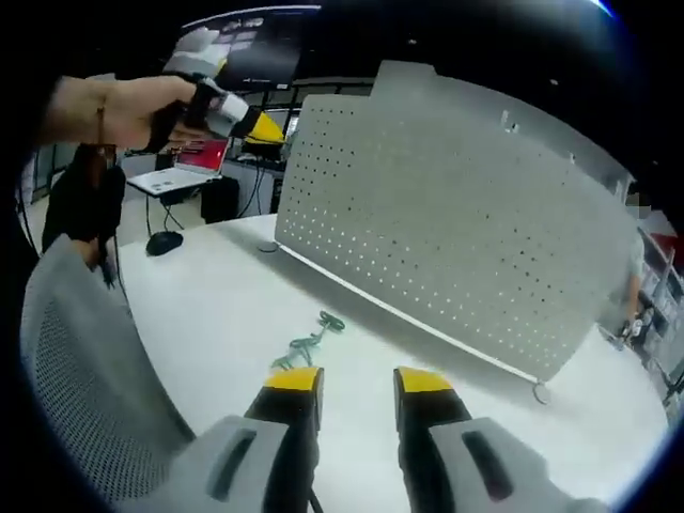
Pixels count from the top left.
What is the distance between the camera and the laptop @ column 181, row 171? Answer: Around 612 mm
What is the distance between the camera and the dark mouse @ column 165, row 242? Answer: Around 366 mm
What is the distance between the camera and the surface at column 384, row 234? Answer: Around 395 mm
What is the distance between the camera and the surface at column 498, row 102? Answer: Around 1838 mm
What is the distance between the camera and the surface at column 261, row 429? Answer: Around 54 mm
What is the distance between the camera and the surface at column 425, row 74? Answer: Around 2058 mm
